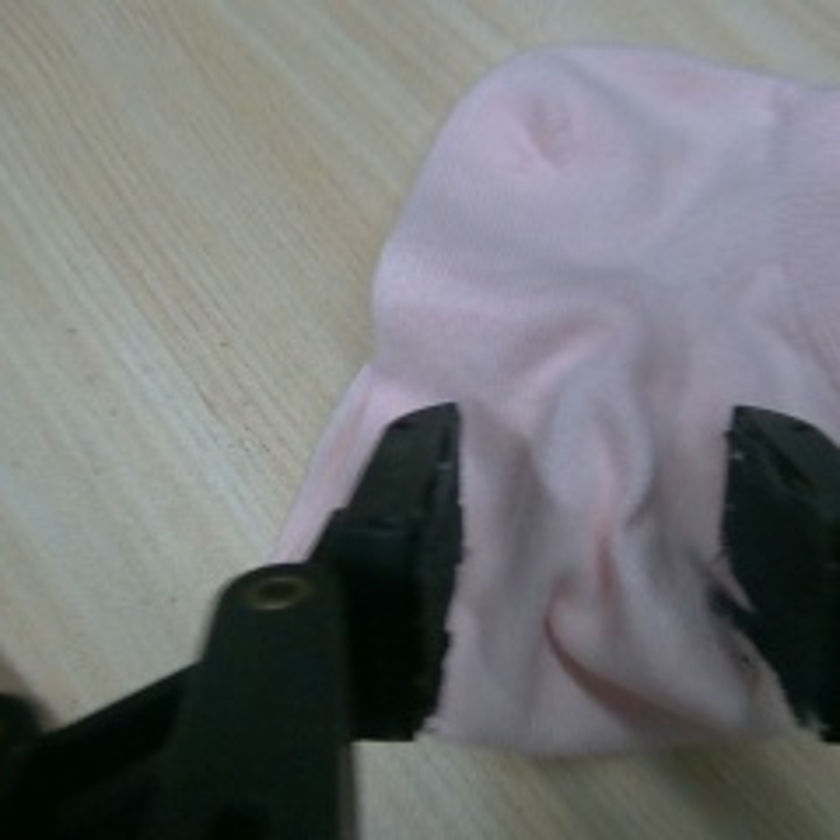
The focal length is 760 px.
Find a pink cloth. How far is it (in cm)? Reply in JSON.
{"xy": [638, 274], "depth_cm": 10.4}
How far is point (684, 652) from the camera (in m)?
0.088
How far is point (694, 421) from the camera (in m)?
0.099
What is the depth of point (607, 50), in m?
0.133
